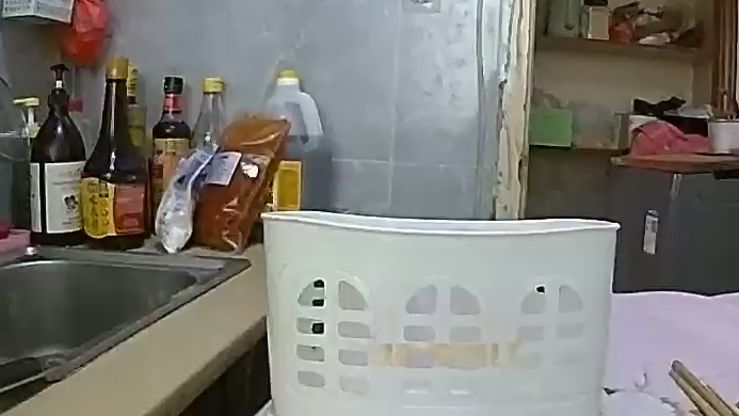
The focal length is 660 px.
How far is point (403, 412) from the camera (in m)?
0.316
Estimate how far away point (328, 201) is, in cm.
96.5
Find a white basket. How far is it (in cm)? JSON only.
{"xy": [411, 337], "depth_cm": 31.2}
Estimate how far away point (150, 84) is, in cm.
98.1
